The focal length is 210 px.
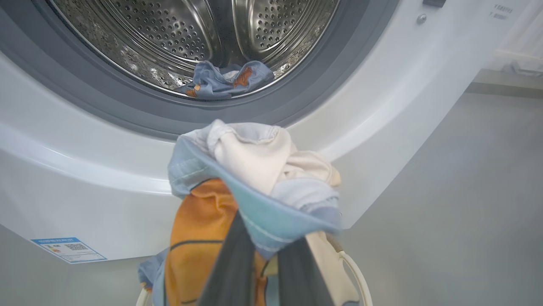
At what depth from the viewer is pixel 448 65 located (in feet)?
0.678

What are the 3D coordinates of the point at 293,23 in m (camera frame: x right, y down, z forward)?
(0.053, -0.308, 0.498)

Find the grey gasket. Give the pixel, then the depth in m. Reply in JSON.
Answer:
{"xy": [127, 110], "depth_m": 0.192}

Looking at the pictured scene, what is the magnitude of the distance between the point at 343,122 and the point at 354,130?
20mm

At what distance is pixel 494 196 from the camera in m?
0.605

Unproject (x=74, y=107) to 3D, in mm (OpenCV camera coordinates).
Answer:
(-176, -38, 176)

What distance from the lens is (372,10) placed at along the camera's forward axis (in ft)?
0.562

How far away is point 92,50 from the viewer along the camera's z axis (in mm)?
194

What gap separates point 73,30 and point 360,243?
57.7cm

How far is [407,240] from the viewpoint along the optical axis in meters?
0.477

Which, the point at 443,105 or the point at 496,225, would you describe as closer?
the point at 443,105

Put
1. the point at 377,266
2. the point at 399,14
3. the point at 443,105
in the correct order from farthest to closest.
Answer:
1. the point at 377,266
2. the point at 443,105
3. the point at 399,14

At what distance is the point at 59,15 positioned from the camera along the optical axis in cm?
17.1

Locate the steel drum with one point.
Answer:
(199, 38)

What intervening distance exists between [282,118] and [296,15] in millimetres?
383

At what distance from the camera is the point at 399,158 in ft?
1.042

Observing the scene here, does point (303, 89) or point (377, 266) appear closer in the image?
point (303, 89)

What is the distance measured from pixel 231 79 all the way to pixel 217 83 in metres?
0.021

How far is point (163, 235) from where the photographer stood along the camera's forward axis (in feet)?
1.104
